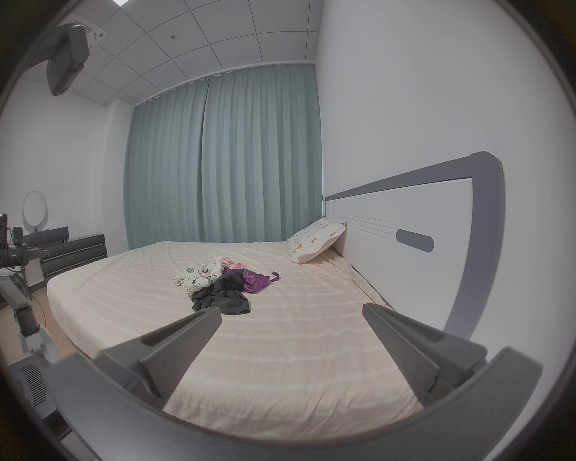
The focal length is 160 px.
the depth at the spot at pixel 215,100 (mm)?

1689 mm

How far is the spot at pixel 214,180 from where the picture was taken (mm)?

1851 mm

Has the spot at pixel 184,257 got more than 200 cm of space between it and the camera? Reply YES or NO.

NO

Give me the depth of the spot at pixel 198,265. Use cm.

93.0 cm

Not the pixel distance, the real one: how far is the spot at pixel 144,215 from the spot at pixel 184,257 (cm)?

180.1 cm

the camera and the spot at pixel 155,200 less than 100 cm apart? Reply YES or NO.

NO

